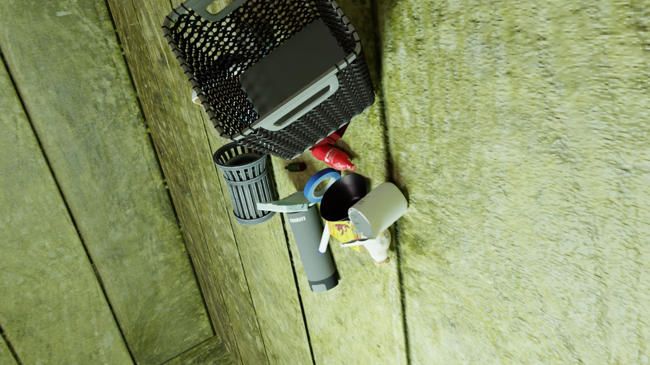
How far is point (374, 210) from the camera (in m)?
0.866
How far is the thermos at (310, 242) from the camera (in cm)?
128.5
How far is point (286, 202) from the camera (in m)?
1.202
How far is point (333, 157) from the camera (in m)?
1.028
